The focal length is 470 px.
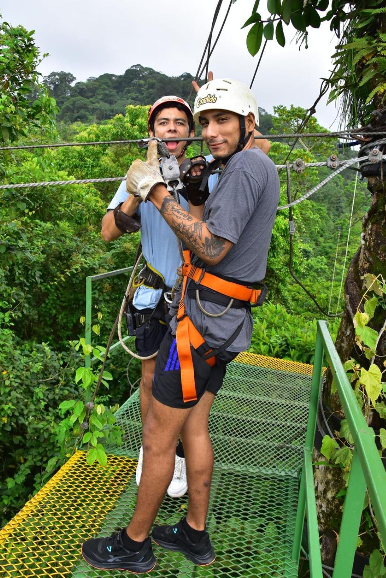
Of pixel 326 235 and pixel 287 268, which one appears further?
pixel 326 235

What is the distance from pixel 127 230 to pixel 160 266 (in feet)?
0.82

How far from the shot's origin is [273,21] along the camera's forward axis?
8.87 feet

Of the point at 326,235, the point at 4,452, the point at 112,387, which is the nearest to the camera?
the point at 4,452

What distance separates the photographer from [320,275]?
1740cm

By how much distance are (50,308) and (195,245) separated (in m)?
6.15

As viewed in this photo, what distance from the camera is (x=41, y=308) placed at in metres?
7.29

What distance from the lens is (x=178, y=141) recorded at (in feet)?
7.03

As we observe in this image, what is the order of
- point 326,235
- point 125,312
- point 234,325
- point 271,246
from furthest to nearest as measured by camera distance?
point 326,235 → point 271,246 → point 125,312 → point 234,325

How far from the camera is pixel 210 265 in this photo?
168cm

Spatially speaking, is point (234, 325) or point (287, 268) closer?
point (234, 325)

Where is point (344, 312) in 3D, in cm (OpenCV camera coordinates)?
(74, 11, 230)

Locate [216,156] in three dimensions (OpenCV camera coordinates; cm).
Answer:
(9, -50, 178)

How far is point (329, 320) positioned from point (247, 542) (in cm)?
541

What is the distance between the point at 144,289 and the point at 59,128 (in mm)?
29033

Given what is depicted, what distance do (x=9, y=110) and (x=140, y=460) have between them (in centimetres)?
290

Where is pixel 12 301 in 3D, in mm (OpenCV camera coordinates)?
(-1820, 122, 4722)

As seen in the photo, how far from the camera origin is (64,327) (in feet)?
25.4

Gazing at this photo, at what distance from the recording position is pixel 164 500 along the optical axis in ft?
8.09

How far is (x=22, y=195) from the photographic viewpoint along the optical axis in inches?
202

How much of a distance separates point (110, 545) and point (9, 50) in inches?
156

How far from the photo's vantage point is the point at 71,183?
8.64 ft

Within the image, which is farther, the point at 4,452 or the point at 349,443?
the point at 4,452
